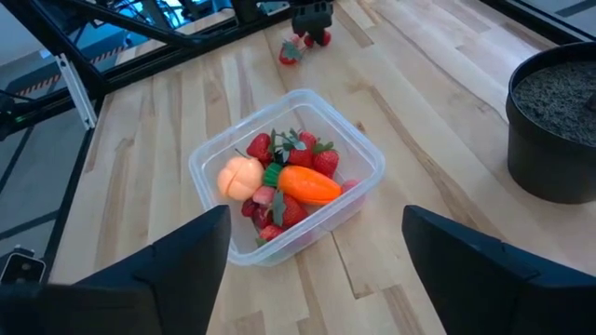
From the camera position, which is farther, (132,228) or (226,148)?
(132,228)

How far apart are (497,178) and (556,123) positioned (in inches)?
3.34

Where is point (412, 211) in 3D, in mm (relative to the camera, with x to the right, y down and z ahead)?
(39, 15, 102)

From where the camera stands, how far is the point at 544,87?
0.835ft

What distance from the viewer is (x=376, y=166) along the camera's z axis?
10.63 inches

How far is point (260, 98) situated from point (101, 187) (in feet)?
0.937

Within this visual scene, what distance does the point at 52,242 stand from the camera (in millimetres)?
415

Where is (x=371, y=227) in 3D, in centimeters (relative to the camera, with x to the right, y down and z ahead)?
(7.5, 6.1, 30.8)

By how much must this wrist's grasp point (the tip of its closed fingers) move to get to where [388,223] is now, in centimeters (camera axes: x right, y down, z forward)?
(8.2, 3.8, 19.6)

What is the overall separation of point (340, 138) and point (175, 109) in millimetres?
349

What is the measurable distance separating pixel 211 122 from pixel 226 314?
0.302m

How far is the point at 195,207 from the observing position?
15.35 inches

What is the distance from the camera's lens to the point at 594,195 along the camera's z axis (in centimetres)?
25.0

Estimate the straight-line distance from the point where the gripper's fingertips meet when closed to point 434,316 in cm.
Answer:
19.9

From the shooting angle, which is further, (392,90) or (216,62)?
(216,62)

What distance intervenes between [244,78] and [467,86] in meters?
0.356

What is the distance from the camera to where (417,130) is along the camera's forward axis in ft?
1.205

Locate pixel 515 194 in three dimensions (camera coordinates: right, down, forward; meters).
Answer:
(0.211, 0.026, 0.289)

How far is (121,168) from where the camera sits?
0.481m

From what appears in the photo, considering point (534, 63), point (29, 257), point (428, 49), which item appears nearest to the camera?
point (534, 63)

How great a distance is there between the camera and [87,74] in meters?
0.617

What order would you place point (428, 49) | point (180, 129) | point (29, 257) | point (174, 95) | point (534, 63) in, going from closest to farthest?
point (534, 63)
point (29, 257)
point (428, 49)
point (180, 129)
point (174, 95)

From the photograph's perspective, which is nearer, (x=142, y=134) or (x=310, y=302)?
(x=310, y=302)

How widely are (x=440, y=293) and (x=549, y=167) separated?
0.750 feet

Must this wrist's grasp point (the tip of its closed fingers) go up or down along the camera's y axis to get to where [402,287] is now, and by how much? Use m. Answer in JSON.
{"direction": "down", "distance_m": 0.087}

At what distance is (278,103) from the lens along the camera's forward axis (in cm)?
36.8

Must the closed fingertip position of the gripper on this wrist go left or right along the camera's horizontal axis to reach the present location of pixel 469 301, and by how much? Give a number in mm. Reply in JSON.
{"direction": "right", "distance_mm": 32}
